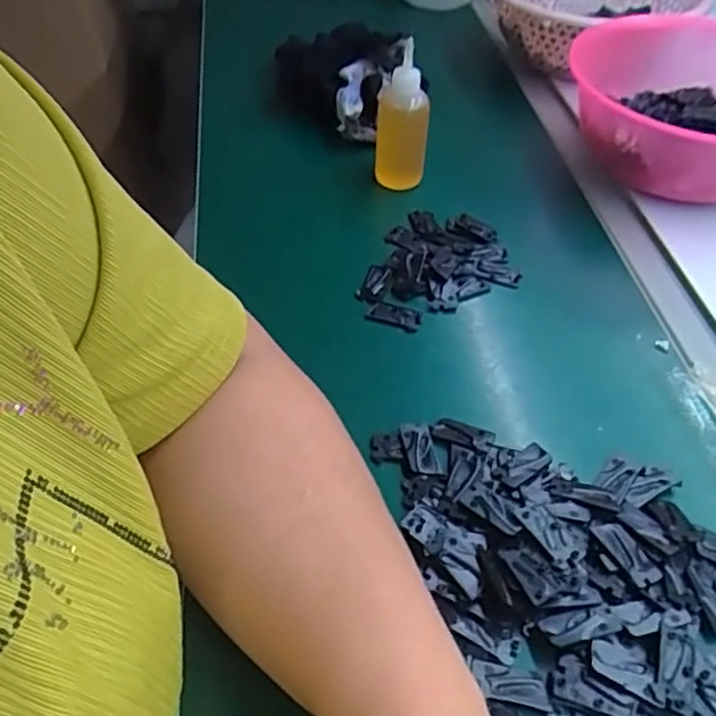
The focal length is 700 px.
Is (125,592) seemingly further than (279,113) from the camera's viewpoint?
No

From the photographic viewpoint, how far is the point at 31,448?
0.730 ft

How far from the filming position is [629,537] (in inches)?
13.42

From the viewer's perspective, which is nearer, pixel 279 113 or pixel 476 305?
pixel 476 305

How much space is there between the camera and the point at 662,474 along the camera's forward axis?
0.37 m

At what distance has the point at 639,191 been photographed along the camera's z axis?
512 millimetres

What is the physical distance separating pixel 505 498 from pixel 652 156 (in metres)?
0.26

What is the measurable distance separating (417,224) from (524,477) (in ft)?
0.72

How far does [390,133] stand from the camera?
0.54 m

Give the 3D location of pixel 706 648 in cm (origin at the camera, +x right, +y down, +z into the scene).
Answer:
(15.4, 12.8, 31.1)

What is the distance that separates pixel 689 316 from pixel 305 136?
34.1 centimetres

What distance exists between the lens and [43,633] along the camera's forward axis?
19.9cm

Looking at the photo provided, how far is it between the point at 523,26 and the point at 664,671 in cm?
51.1

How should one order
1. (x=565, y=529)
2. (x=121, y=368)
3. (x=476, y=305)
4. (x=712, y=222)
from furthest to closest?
1. (x=712, y=222)
2. (x=476, y=305)
3. (x=565, y=529)
4. (x=121, y=368)

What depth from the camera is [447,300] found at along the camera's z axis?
0.46 meters

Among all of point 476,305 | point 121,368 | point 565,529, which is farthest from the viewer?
point 476,305

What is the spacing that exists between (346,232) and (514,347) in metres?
0.15

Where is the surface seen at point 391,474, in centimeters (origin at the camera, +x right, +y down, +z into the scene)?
(1.8, 6.2, 37.5)

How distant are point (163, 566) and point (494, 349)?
0.26 m

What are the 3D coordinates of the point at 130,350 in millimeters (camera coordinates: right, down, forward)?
(-87, -3, 269)

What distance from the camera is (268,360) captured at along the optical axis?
33.3cm

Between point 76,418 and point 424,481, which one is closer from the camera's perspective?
point 76,418

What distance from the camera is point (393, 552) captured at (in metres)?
0.29
